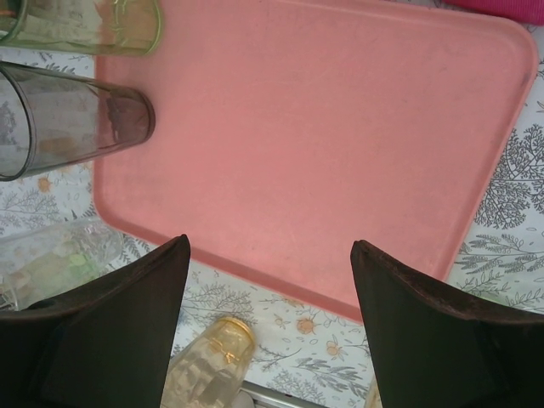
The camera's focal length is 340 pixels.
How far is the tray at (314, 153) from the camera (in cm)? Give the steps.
Real span ≈ 34.3 cm
Opposite edges: (133, 58), (484, 190)
Apparent span = √((484 − 133)² + (190 − 58)²) = 375 px
Distance = focal length × real span / apparent span = 340 × 34.3 / 375 = 31.1 cm
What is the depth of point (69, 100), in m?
0.246
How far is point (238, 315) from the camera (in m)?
0.383
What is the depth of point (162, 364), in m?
0.115
